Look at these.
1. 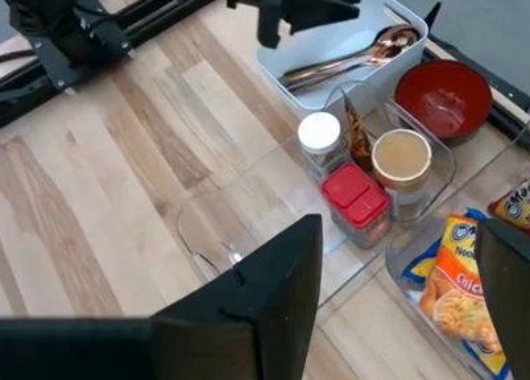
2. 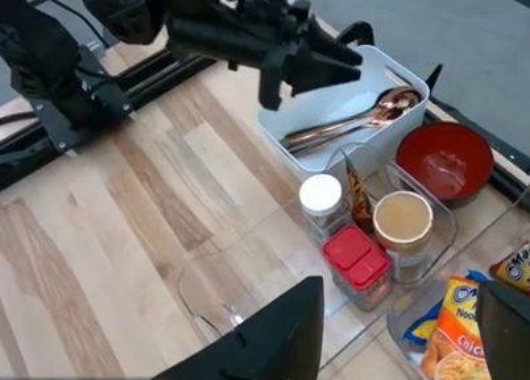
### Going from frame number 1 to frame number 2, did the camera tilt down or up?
up

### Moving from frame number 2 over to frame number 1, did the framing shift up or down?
down

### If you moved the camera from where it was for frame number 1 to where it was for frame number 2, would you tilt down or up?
up

